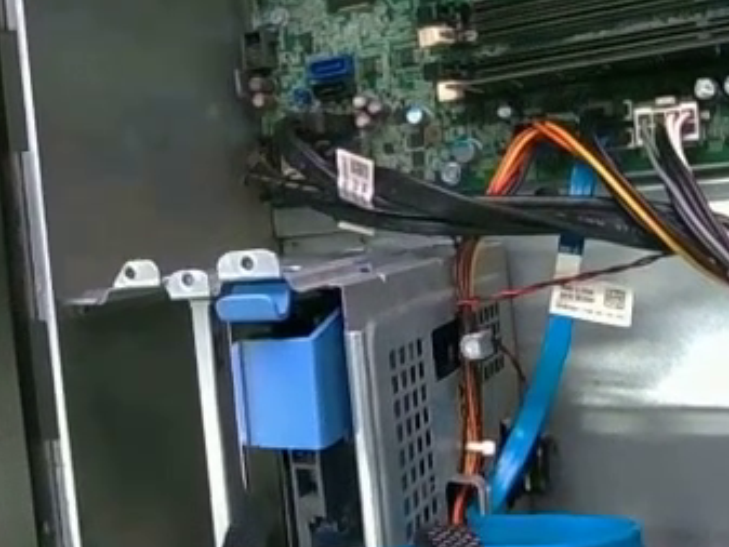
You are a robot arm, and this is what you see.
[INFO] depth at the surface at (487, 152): 32.0 cm
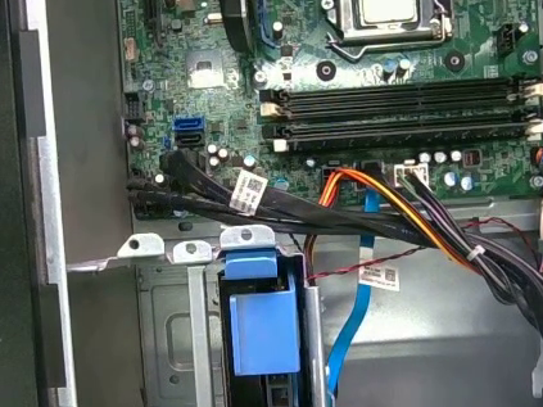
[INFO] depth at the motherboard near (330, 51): 30.9 cm
